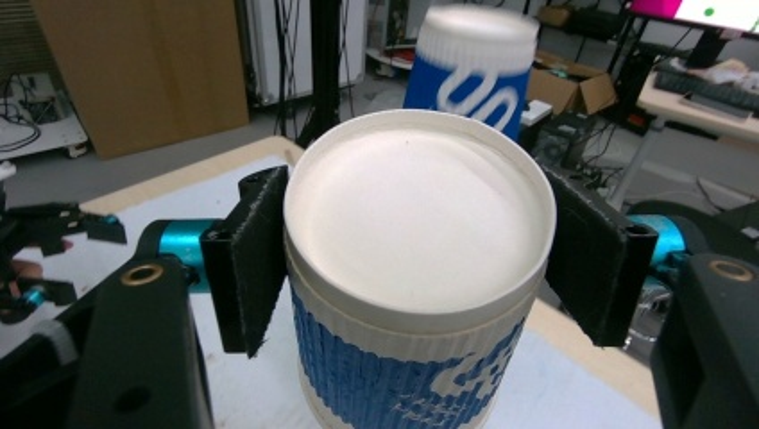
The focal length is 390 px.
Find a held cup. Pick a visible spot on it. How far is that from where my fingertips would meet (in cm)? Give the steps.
Where the fingertips would meet: at (410, 236), depth ≈ 11.2 cm
Held cup: at (416, 269), depth ≈ 7.6 cm
Forward = object depth − fingertip depth = 7.6 − 11.2 = -3.6 cm
Right of the fingertips ≈ -0.2 cm
Down from the fingertips ≈ 0.4 cm
Straight-line distance = √(forward² + right² + down²) = √((-3.6)² + (-0.2)² + 0.4²) = 3.6 cm
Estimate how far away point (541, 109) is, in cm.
166.9
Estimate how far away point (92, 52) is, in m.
1.547
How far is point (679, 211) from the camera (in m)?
1.081
